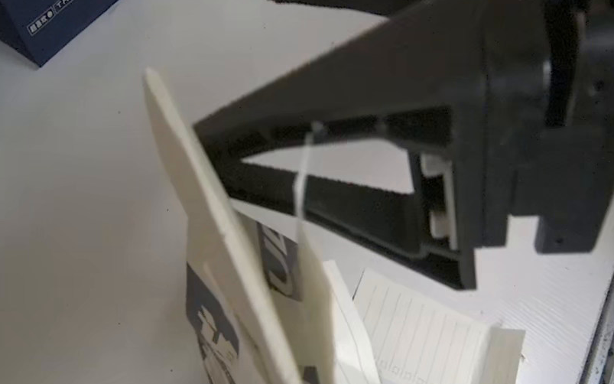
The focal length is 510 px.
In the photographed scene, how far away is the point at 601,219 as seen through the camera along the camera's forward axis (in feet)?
0.378

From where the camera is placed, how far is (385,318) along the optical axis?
375mm

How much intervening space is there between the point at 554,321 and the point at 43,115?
427 millimetres

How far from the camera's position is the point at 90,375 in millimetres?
332

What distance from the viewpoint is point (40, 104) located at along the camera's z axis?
16.24 inches

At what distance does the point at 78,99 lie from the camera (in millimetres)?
420

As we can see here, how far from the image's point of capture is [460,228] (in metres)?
0.123

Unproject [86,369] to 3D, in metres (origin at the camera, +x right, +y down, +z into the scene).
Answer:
(-0.141, 0.108, 0.334)

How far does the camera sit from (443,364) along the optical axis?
366mm

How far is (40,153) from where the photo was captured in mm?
395

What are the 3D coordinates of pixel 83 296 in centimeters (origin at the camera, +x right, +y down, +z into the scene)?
(-14.9, 6.8, 35.4)

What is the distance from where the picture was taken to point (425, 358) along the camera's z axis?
0.367 meters

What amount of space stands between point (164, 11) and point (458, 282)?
403mm

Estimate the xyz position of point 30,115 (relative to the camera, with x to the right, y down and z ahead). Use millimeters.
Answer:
(-204, -51, 407)
